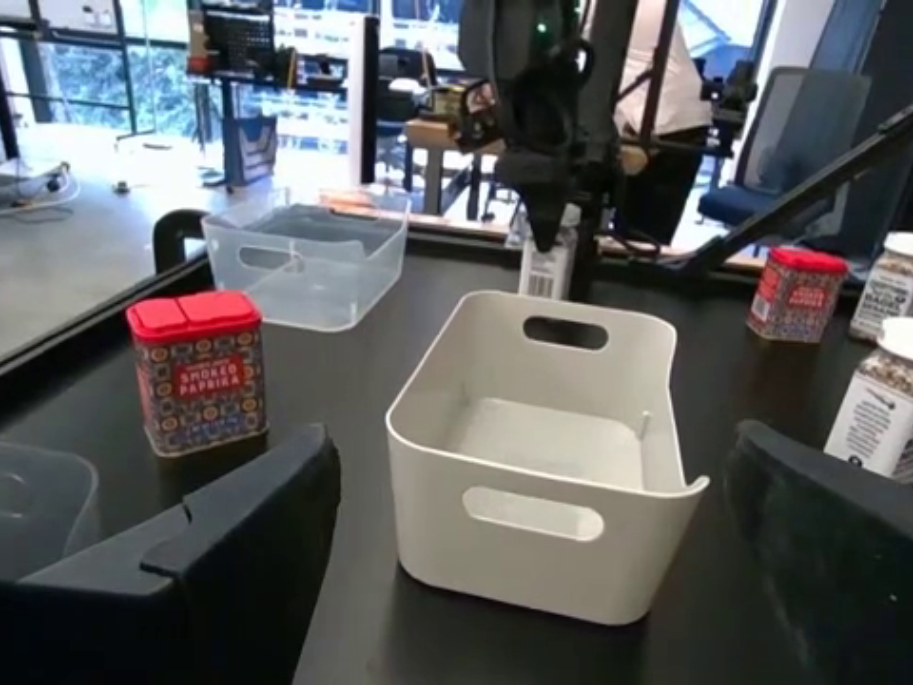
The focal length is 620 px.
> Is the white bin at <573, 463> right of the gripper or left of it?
Right for the white bin at <573, 463>.
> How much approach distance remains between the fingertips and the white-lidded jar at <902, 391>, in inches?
9.5 inches in the pointing direction.
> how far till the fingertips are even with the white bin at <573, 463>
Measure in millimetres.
About 272 millimetres along the axis.
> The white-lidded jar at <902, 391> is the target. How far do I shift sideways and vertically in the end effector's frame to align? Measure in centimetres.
Move 24.6 centimetres to the right and 9.4 centimetres down.
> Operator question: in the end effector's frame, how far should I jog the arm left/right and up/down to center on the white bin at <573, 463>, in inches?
The alignment correction needed for the white bin at <573, 463> in the tool frame is 2.2 inches to the right and 6.4 inches down.
